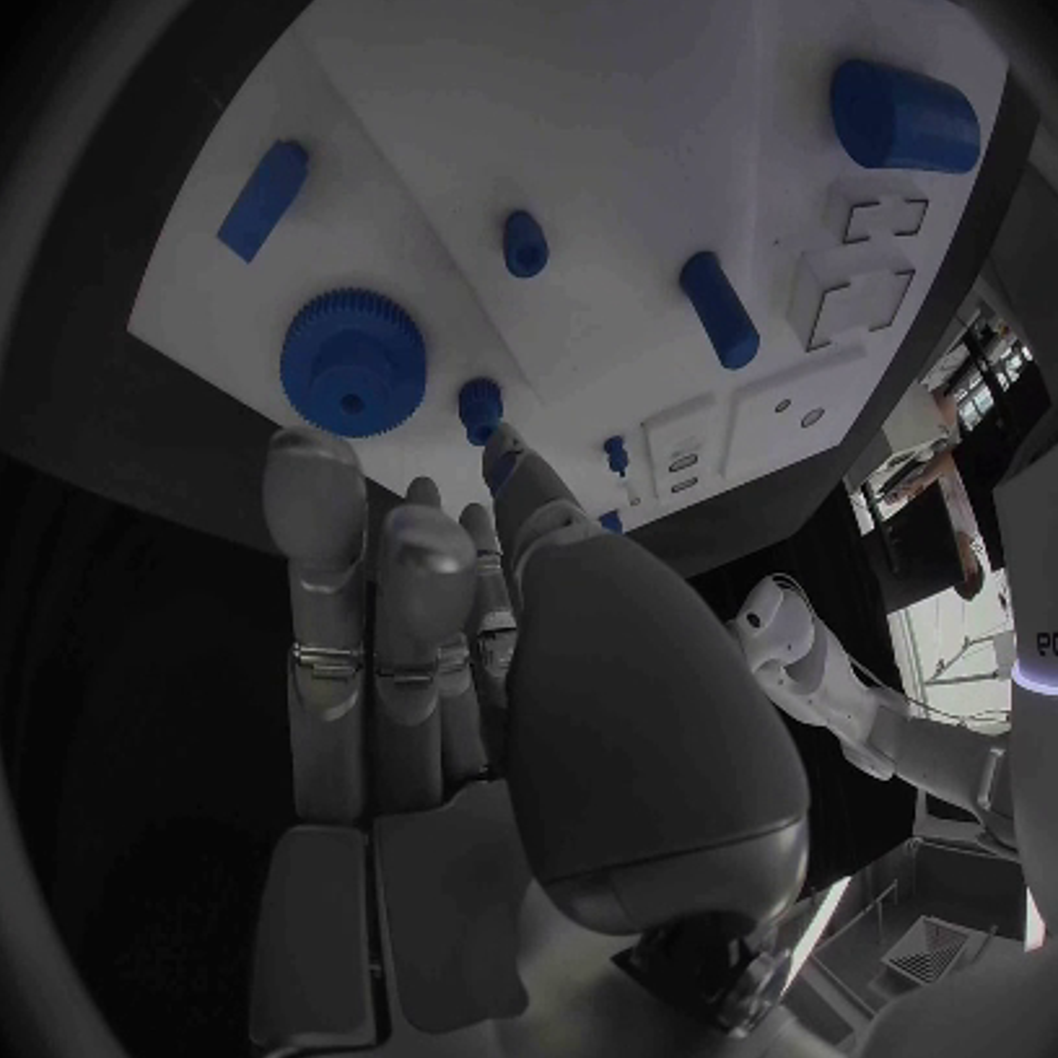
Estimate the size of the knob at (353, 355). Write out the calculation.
True size ≈ 5.0 cm
Edges: (353, 289), (353, 436)
Size in the image = 436 − 289 = 147 px
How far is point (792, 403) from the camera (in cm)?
20.8
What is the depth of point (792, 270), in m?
0.124
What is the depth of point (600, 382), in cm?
17.6
